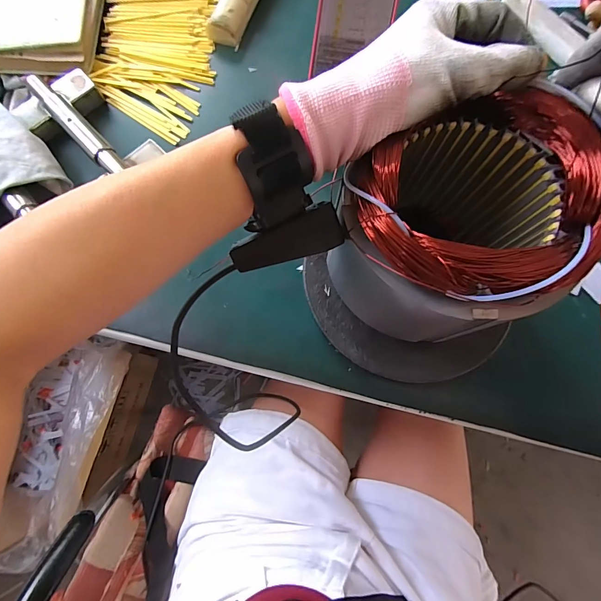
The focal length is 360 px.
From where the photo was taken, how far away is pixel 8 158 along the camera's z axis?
32.8 centimetres

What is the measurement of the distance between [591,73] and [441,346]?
220 millimetres

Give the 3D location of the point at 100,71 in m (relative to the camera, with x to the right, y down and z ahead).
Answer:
(-0.245, -0.281, 0.410)

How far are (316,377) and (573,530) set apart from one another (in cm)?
103.6

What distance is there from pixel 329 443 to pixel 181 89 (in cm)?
49.2

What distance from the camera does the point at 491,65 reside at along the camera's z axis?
183 millimetres

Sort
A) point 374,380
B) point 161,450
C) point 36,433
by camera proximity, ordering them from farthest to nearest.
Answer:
point 36,433
point 161,450
point 374,380

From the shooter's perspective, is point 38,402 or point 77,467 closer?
point 77,467

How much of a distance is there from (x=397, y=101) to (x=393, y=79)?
0.01m

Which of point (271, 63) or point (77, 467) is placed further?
point (77, 467)

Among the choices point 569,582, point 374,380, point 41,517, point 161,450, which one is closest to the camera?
point 374,380

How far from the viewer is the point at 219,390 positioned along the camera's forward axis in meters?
1.03

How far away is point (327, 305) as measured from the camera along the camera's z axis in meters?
0.35

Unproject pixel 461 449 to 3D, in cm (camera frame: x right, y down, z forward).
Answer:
(22.1, 20.4, 53.3)

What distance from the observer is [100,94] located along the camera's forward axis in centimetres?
39.6

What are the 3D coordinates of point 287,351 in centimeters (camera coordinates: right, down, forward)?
(-1.4, 4.7, 35.0)

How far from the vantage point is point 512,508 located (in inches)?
40.19

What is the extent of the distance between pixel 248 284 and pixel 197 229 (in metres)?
0.17

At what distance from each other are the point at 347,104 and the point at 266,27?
0.36 m

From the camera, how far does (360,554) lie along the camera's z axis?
0.43m

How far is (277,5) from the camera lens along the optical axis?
0.44 m

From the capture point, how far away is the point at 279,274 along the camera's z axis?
35.9 centimetres

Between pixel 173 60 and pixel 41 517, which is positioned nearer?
pixel 173 60
